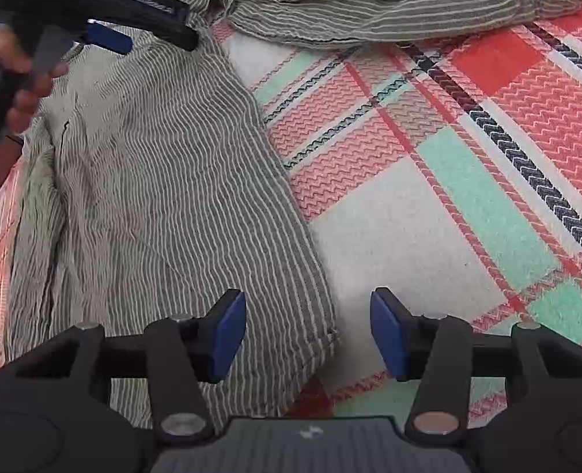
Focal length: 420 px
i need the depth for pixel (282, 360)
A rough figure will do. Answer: About 159 mm.
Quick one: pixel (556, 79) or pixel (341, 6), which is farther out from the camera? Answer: Farther: pixel (341, 6)
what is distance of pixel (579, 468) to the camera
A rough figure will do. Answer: Roughly 42 mm.
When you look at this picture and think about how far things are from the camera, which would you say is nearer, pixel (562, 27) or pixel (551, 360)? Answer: The nearer one is pixel (551, 360).
